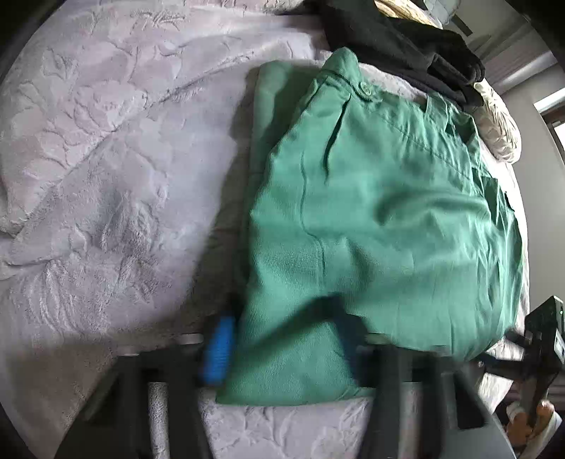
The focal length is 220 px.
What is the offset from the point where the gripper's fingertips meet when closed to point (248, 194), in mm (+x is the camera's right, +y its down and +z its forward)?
(-21, -63, 2)

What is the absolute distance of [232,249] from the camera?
0.444 feet

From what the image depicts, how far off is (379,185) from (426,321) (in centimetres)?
10.9

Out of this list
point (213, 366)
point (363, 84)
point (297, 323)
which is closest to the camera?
point (213, 366)

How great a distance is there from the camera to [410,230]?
142 mm

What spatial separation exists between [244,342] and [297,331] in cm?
2.8

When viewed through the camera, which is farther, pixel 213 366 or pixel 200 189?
pixel 200 189

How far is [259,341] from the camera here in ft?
0.324

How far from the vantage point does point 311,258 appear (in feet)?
0.376

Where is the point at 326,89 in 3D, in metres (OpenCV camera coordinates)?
(0.033, -0.114, 0.133)

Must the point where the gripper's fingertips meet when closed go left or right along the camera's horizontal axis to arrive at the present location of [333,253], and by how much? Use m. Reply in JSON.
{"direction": "right", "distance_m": 0.029}

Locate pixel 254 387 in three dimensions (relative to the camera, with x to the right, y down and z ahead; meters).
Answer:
(-0.014, 0.074, 0.091)

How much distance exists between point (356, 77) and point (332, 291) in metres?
0.175

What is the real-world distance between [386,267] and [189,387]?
0.409 feet

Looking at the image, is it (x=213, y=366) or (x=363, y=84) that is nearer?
(x=213, y=366)

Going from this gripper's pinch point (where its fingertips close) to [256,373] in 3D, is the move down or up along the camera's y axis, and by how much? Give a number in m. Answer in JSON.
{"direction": "down", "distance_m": 0.031}

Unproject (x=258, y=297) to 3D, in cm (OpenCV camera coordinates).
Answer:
(-1.1, 2.7, 10.2)

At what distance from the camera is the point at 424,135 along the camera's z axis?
0.158 meters

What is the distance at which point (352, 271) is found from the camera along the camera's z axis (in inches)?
4.84

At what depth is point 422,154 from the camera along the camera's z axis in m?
0.153

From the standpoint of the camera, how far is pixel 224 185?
138 millimetres

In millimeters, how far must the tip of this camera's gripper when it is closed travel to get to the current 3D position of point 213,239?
56

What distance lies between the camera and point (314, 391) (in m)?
0.099

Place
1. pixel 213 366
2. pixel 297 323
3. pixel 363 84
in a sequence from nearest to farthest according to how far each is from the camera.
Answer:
1. pixel 213 366
2. pixel 297 323
3. pixel 363 84

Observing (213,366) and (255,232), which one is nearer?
(213,366)

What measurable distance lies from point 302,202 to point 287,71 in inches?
4.93

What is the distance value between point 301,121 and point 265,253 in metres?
0.087
